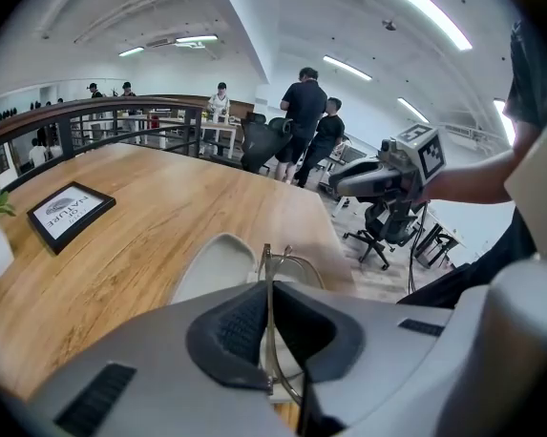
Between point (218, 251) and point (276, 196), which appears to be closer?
point (218, 251)

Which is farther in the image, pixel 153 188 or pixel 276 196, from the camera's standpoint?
pixel 276 196

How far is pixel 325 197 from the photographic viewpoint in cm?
262.9

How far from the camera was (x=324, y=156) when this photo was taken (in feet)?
6.441

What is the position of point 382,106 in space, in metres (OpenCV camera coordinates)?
(3.453, -3.452, 3.148)

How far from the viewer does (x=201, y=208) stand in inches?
10.92

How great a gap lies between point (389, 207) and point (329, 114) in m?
2.176

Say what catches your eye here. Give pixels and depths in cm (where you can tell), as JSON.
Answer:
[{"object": "open case", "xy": [211, 268], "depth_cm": 18.2}, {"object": "glasses", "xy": [284, 260]}]

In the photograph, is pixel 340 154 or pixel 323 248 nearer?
pixel 323 248

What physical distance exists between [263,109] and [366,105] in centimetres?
315.1

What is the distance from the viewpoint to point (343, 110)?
342.7 cm

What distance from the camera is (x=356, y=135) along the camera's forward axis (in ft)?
12.544

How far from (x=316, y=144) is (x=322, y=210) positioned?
6.113ft

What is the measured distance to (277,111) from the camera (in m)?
3.653

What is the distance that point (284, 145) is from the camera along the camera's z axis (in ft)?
3.713

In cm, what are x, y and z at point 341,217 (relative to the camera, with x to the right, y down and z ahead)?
(108.1, -1.7, 218.3)

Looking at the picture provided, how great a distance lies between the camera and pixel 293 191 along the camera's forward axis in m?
0.489

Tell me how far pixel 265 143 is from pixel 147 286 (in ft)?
4.436
